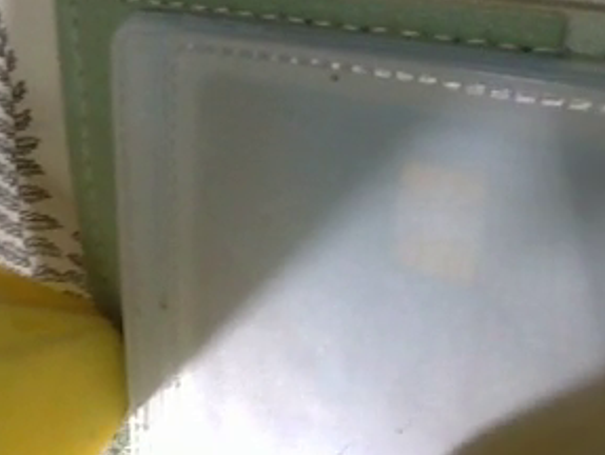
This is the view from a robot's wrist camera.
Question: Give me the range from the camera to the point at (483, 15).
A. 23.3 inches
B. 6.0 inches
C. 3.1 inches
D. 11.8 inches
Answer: C.

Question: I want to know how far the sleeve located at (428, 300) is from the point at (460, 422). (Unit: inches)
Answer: 0.5 inches

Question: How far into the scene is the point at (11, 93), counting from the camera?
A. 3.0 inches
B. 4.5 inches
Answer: B.

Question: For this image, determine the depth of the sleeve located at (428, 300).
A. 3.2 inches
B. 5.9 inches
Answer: A.

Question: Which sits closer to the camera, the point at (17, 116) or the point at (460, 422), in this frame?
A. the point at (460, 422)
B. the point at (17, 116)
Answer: A.

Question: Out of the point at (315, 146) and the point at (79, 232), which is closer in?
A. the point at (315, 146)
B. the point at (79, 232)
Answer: A.

